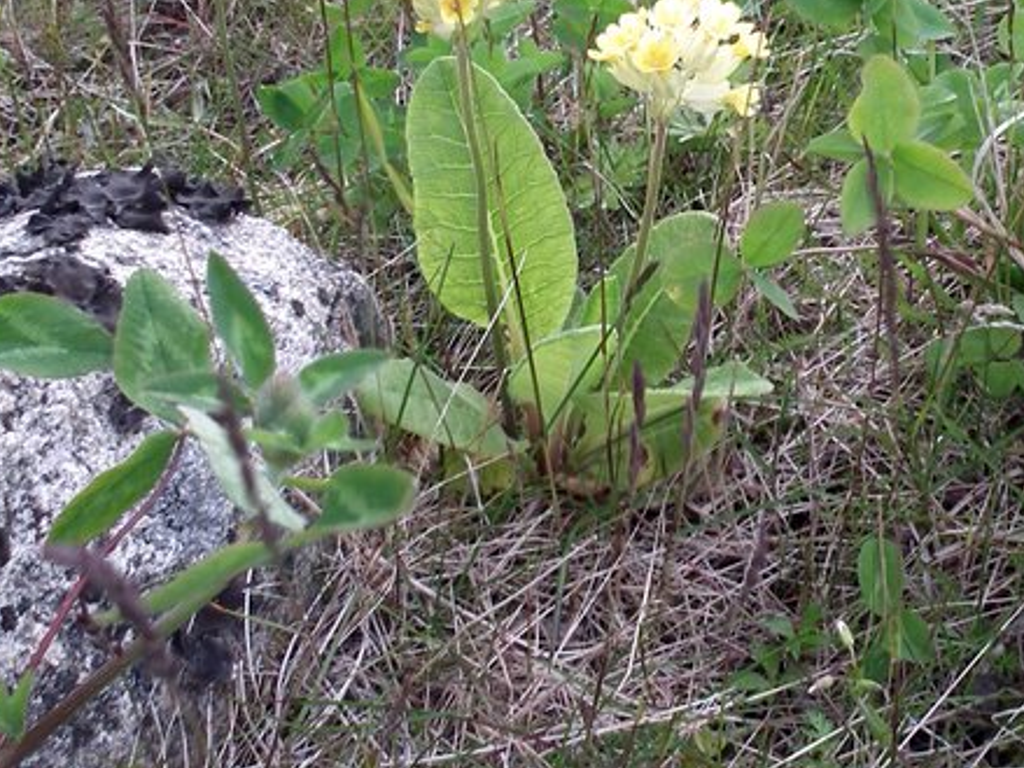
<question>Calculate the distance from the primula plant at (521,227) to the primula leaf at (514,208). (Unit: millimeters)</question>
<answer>7 millimeters.</answer>
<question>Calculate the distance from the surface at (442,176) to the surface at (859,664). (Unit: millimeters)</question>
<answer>210 millimeters.</answer>
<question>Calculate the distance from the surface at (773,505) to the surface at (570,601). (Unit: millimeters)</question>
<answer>75 millimeters.</answer>
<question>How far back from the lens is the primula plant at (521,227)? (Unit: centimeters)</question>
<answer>65.2 centimeters.</answer>
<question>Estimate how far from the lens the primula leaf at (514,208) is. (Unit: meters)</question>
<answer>0.650 meters.</answer>
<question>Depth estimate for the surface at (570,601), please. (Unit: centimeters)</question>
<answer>62.9 centimeters.</answer>
